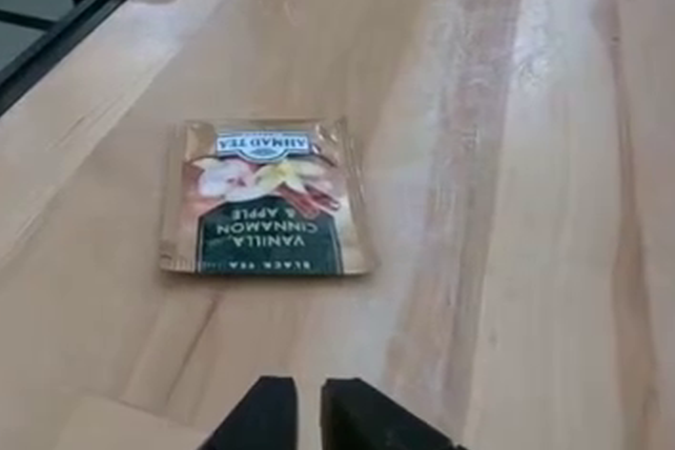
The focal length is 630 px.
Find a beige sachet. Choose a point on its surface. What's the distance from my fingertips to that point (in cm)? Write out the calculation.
Where the fingertips would meet: at (310, 392), depth ≈ 10.9 cm
Beige sachet: at (265, 199), depth ≈ 20.3 cm
Forward = object depth - fingertip depth = 20.3 - 10.9 = 9.4 cm
Right of the fingertips ≈ -0.5 cm
Down from the fingertips ≈ -4.7 cm
Distance = √(forward² + right² + down²) = √(9.4² + (-0.5)² + (-4.7)²) = 10.5 cm
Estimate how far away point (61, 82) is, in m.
0.254
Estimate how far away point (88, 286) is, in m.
0.183
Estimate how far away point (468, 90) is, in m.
0.256
